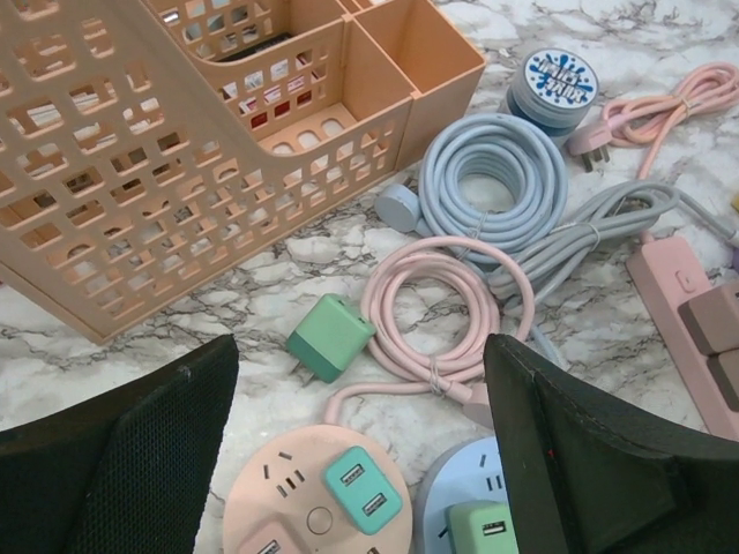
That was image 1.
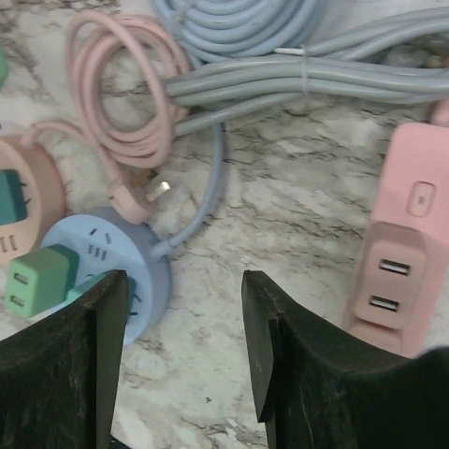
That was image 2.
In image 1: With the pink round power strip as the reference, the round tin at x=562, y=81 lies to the right in the picture.
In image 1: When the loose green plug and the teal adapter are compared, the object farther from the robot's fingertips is the loose green plug.
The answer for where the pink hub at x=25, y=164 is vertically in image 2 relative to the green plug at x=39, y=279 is up.
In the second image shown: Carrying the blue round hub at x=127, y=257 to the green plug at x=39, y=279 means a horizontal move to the left in the frame.
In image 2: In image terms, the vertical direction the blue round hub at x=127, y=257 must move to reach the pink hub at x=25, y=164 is up.
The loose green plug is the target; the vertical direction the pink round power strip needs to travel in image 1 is up.
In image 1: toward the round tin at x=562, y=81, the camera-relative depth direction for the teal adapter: farther
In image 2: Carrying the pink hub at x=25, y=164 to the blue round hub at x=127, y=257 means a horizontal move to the right in the frame.
